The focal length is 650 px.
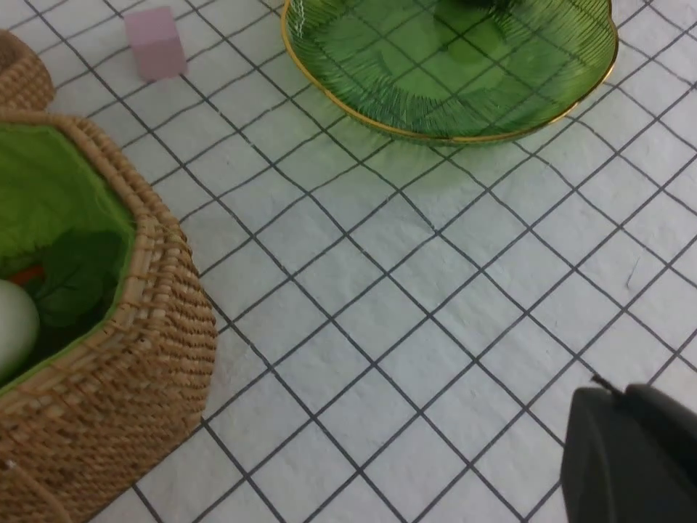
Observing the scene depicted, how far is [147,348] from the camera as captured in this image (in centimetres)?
27.5

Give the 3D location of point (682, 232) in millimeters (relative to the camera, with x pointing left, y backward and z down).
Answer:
(-232, -454, -20)

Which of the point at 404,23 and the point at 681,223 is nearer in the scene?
the point at 681,223

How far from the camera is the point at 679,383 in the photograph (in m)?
0.395

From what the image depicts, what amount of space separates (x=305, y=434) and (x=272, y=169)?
19.8 centimetres

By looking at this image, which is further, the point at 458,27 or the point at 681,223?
the point at 458,27

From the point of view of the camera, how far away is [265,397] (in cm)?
38.8

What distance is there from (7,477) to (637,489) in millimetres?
251

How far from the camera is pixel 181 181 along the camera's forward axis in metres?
0.473

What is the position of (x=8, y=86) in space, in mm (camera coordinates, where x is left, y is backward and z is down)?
(201, -394, -104)

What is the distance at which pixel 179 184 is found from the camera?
1.551ft

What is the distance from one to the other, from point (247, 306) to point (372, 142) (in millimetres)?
162

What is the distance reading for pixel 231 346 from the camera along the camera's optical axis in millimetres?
405

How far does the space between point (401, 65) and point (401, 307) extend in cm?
22.2

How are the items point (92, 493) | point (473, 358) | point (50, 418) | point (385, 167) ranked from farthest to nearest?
point (385, 167), point (473, 358), point (92, 493), point (50, 418)

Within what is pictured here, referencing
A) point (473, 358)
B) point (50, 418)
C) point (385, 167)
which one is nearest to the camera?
point (50, 418)

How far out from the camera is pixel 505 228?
1.488ft

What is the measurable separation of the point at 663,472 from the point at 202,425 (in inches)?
12.73

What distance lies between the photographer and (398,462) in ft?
1.211

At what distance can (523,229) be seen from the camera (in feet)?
1.489

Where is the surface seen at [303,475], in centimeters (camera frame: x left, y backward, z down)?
(2.5, -36.5, 11.9)

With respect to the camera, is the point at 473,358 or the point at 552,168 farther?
the point at 552,168

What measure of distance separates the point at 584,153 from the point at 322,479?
30.4cm
